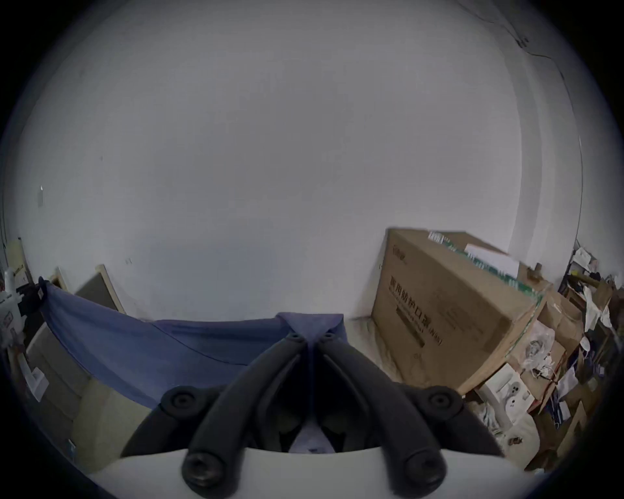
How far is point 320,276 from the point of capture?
2.587ft

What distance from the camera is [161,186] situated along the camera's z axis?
53.8cm

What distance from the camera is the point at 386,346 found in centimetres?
73.2

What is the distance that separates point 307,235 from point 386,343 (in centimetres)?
60.9

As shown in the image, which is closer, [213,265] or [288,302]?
[213,265]

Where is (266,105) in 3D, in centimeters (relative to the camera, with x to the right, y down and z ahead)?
(-15.4, -49.6, 49.6)

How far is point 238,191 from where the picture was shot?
0.605m

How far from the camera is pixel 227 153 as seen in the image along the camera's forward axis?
544 mm

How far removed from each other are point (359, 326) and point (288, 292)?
1.336ft

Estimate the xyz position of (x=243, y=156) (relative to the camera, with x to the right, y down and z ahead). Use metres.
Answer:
(-0.236, -0.324, 0.558)

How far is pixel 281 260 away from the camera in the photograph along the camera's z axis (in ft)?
2.404

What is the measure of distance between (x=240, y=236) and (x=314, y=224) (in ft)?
0.938

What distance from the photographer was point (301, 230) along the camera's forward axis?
697 mm

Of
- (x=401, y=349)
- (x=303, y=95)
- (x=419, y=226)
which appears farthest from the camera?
(x=419, y=226)

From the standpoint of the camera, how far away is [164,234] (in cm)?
61.1

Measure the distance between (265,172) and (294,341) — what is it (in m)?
0.615

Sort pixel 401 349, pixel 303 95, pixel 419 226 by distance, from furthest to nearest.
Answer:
pixel 419 226, pixel 401 349, pixel 303 95

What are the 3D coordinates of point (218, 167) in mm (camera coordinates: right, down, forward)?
(-331, -291, 558)

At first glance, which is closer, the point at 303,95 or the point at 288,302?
the point at 303,95

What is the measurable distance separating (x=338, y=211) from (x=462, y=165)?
2.197ft

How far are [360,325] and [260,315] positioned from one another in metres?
0.502

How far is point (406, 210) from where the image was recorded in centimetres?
70.4

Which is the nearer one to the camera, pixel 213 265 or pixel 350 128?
pixel 350 128
